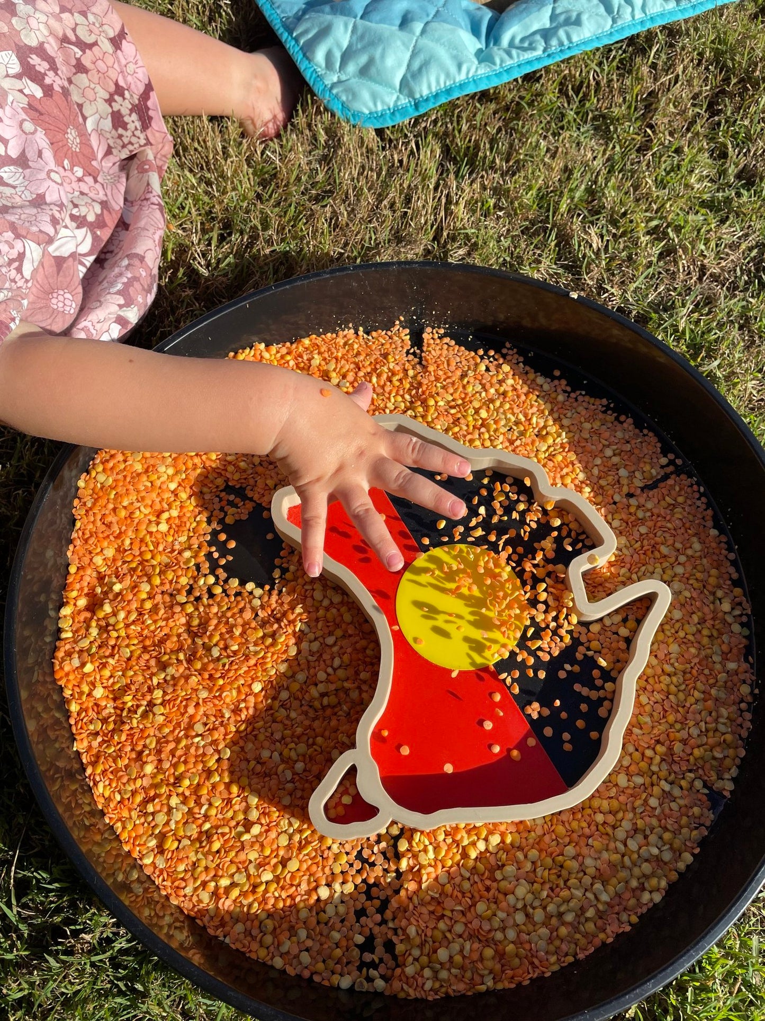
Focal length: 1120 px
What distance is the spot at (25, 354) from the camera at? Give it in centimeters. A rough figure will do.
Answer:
Its depth is about 52cm.
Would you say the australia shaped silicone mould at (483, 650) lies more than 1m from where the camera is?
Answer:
no
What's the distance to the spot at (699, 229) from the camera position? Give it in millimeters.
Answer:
It's 760mm away.
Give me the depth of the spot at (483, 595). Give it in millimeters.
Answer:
Close to 604mm.
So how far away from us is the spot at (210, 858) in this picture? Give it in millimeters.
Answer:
544mm.
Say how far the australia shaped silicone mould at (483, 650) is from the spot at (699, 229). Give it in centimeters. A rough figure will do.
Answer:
I get 35cm.
